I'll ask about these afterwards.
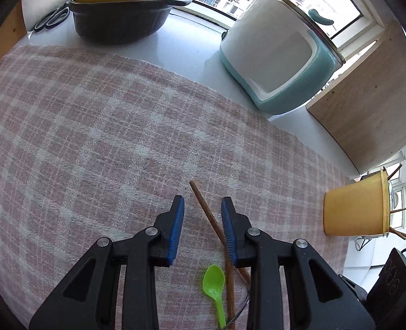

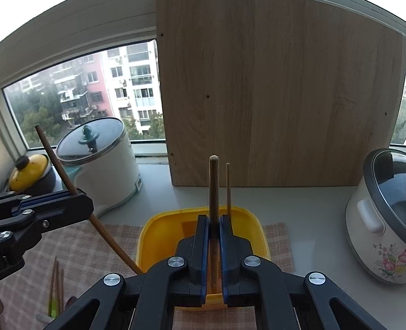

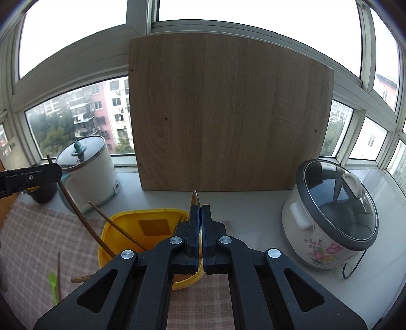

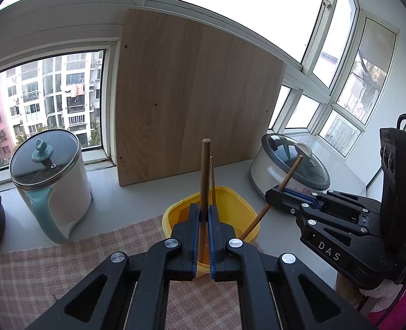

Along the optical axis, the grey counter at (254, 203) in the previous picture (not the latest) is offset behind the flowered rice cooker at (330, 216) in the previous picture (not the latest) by 22 cm.
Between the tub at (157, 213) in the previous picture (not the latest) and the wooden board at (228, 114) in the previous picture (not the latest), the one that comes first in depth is the tub.
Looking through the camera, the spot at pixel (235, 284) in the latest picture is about 29 cm away.
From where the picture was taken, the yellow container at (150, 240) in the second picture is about 24 cm away.
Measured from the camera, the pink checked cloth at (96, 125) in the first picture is 12 cm away.
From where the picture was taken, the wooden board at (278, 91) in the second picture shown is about 35 cm away.
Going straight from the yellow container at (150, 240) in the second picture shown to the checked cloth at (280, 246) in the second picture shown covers 23 cm.
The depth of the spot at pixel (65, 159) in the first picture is 10 cm.
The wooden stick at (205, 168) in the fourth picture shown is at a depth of 11 cm.
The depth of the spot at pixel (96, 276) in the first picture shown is 4 cm.
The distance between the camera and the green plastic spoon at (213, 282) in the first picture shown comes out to 12 cm.
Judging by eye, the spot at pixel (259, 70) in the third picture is 28 cm from the camera.
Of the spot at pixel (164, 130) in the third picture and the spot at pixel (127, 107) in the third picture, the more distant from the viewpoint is the spot at pixel (127, 107) in the third picture.
